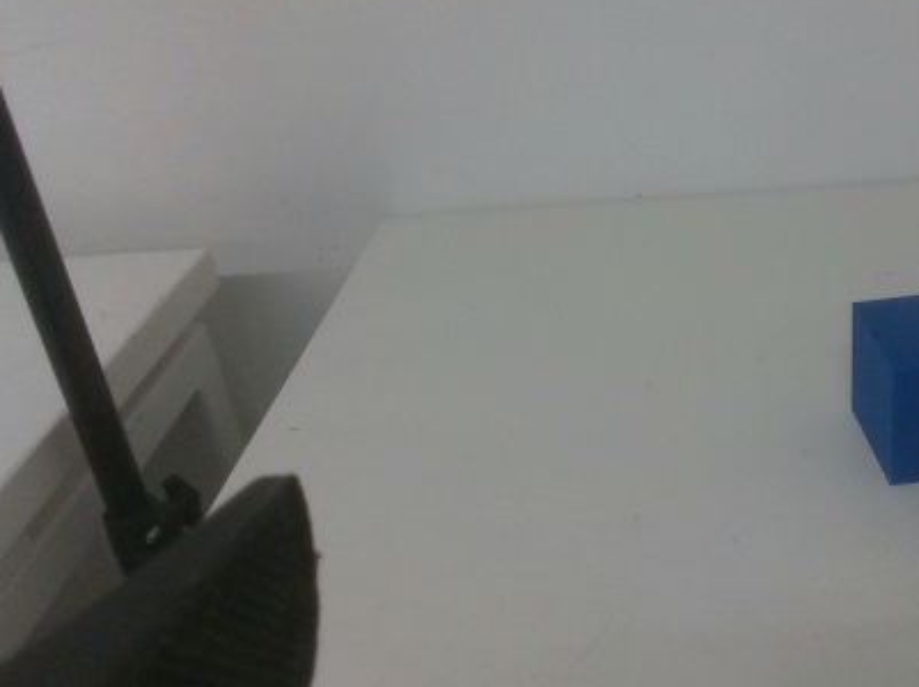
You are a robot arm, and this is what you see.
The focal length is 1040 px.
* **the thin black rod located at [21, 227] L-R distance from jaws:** left 0.24 m
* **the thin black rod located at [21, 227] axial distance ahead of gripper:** 0.31 m
